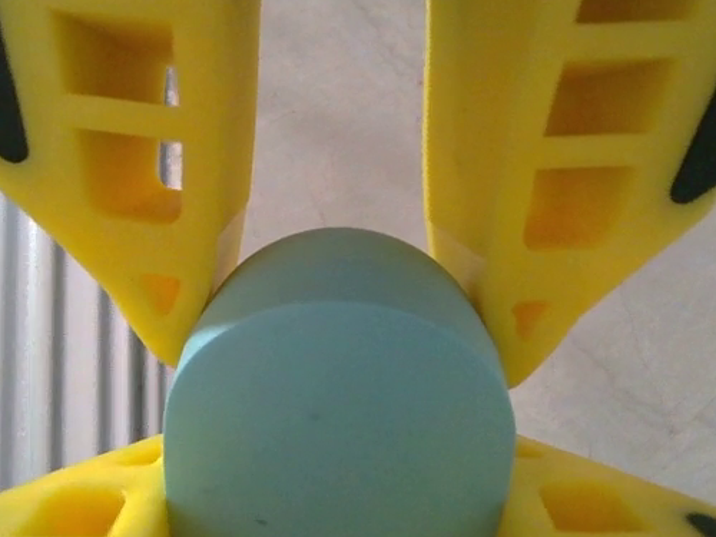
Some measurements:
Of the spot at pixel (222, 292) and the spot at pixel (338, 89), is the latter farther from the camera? Yep
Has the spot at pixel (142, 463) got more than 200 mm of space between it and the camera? Nope
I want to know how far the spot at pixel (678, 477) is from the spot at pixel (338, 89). 283 mm
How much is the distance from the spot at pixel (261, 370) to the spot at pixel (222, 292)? Just about 12 mm.
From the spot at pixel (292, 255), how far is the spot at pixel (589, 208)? 35 mm or so.
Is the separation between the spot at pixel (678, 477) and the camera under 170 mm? Nope
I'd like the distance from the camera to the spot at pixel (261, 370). Around 59 mm.
